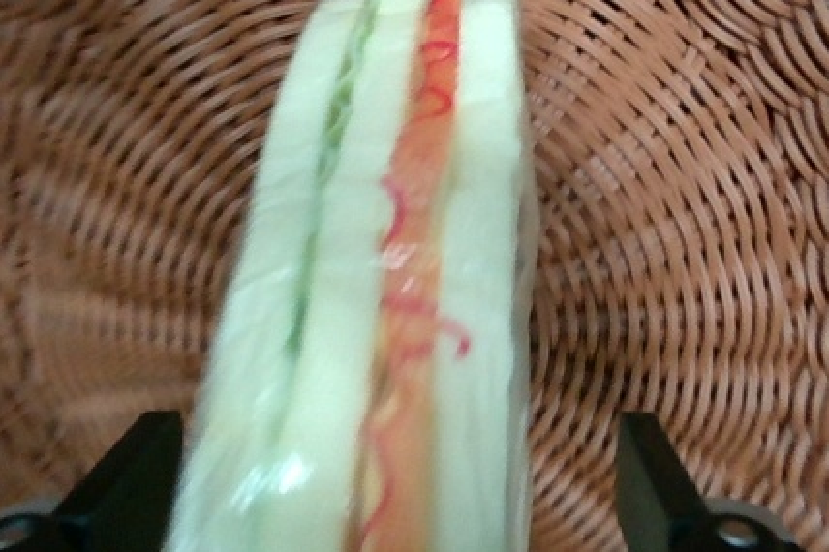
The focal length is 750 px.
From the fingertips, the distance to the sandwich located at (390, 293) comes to 2.2 in.
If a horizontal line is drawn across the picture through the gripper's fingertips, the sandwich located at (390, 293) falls above it.
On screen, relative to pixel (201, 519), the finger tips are higher.
